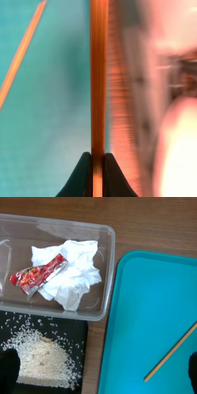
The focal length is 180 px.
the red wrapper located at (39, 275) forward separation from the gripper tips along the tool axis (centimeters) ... 31.1
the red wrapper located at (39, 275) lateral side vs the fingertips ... left
